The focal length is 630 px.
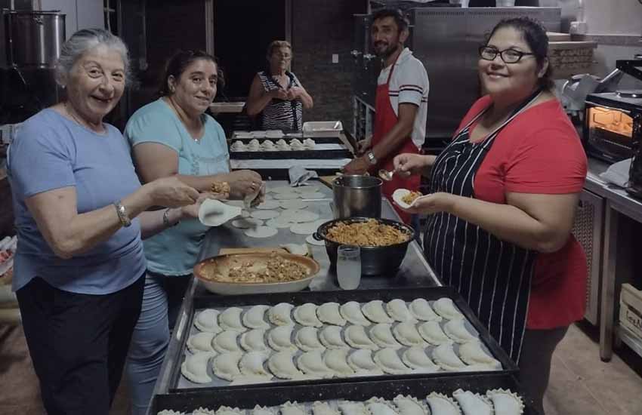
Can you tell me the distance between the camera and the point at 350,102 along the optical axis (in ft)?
32.7

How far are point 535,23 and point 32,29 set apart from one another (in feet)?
10.1

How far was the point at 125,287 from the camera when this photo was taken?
197cm

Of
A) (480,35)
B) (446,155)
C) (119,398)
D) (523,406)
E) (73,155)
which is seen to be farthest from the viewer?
(480,35)

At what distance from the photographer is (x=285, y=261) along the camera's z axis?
2086 mm

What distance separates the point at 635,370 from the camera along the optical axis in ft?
11.2

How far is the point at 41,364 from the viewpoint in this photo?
1852 millimetres

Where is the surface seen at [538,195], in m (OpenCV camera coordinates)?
(0.59, -0.03, 1.71)

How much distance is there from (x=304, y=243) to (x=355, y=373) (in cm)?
100

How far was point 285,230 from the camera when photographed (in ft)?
8.73

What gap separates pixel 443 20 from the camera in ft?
16.6

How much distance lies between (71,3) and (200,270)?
436cm

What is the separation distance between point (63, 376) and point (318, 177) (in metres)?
2.03

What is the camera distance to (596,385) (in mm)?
3256

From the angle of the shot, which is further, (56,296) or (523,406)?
(56,296)

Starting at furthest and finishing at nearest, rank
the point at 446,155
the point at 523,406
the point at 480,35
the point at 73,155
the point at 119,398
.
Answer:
the point at 480,35, the point at 119,398, the point at 446,155, the point at 73,155, the point at 523,406

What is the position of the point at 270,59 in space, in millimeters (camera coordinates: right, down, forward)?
(-400, -1159, 4980)

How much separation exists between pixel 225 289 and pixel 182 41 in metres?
8.41

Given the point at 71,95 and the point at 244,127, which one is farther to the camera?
the point at 244,127

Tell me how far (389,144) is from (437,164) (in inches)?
56.2

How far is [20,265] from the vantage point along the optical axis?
1856mm

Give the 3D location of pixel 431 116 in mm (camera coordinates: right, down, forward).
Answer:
(910, -749, 5219)

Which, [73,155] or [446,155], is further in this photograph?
[446,155]
